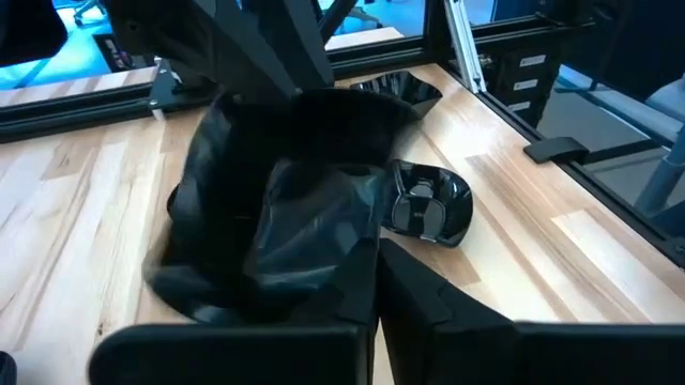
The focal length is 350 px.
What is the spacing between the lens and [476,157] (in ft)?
1.187

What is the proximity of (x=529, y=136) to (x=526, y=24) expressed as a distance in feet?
0.997

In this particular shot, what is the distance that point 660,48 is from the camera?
1626 millimetres

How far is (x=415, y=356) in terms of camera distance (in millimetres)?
66

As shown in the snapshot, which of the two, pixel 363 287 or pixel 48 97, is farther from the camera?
pixel 48 97

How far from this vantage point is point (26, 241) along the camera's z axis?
0.320 metres

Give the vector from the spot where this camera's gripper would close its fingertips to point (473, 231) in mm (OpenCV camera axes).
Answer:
(98, 11, 182)

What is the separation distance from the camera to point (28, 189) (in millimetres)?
377

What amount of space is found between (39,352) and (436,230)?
0.299 metres

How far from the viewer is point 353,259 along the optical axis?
0.088 meters

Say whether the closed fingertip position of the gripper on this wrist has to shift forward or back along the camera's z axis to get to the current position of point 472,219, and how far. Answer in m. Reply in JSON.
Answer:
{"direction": "forward", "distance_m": 0.192}

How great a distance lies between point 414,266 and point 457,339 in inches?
1.38

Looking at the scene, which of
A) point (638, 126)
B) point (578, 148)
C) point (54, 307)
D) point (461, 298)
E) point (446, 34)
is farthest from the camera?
point (638, 126)

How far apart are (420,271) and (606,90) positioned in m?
2.438

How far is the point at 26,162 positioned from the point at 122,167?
0.439 ft

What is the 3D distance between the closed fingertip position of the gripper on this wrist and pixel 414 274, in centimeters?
3.1

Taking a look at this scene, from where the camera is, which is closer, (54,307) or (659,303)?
(659,303)

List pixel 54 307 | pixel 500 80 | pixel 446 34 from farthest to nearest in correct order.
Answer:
1. pixel 500 80
2. pixel 446 34
3. pixel 54 307

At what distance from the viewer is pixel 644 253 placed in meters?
0.264

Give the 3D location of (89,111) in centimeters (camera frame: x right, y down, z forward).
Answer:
(-34.5, -11.4, 46.2)

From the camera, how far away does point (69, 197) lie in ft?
1.190

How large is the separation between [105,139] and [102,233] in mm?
183

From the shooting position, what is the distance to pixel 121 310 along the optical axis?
0.855ft

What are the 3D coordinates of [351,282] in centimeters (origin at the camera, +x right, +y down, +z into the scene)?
(0.1, 1.9, 7.4)

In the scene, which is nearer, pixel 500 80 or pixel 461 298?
pixel 461 298

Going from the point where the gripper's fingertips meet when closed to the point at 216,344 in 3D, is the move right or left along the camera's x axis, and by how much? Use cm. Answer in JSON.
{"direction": "left", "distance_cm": 2.3}

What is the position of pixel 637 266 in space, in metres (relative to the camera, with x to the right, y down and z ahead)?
(0.218, 0.053, 0.256)
